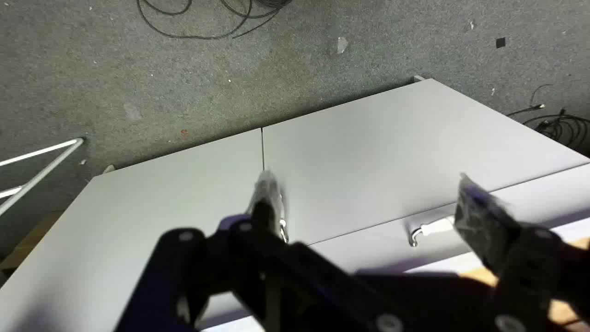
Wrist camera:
The spot at (86,16) appears at a camera distance of 103.1 cm.
The drawer handle at (433,228) has a depth from the camera of 54.3 cm.
From where the picture was taken, the spot at (302,170) is about 79.5 cm away.
Seen from the camera, the spot at (537,105) lies at a depth of 128.5 cm.
From the camera's viewpoint, the closer of the spot at (124,97) and the spot at (387,188) is the spot at (387,188).
The spot at (30,128) has a depth from the camera of 117.6 cm.
The actual distance between the spot at (138,24) and the drawer handle at (433,228) is close to 102.9 cm.
